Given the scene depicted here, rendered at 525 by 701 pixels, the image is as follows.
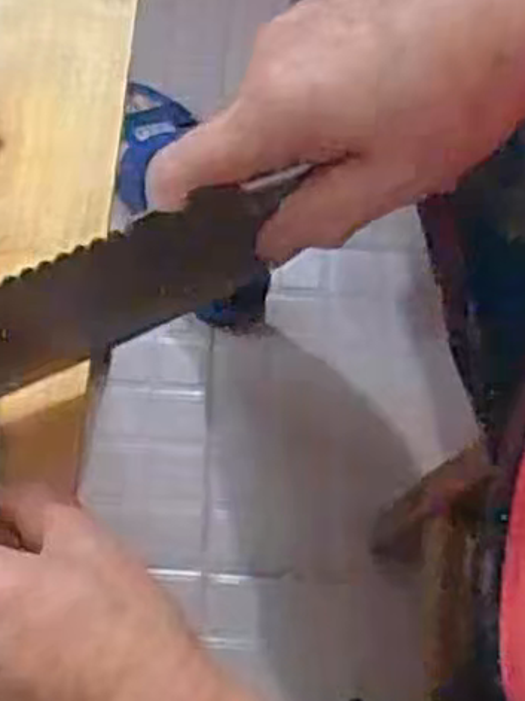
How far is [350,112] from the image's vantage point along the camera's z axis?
0.986 ft

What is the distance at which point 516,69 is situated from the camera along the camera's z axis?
300mm

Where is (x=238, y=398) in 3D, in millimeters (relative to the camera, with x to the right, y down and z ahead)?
(-21, 40, 864)

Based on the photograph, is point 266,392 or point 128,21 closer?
point 128,21

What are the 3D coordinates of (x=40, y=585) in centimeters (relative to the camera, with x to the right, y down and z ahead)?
(-7.0, 7.5, 31.7)

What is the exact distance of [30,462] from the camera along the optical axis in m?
0.389

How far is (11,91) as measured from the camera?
44.8 centimetres

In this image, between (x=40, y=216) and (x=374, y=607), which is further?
(x=374, y=607)

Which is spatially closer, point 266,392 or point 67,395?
point 67,395

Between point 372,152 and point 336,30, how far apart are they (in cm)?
3.7

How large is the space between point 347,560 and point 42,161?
495 mm

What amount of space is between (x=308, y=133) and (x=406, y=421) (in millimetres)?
587

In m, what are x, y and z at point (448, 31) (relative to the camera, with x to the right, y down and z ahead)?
(0.052, -0.091, 0.296)

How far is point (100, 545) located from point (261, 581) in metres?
0.491

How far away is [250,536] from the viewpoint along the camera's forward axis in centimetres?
83.3

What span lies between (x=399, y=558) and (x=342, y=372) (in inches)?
6.29

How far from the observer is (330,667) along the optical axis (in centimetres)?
79.4

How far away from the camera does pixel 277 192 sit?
333 mm

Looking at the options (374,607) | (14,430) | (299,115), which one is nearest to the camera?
(299,115)

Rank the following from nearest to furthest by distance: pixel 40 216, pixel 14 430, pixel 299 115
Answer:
pixel 299 115 → pixel 14 430 → pixel 40 216

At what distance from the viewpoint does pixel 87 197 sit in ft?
1.419

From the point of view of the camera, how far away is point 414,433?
86.8 centimetres

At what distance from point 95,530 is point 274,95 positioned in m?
0.158
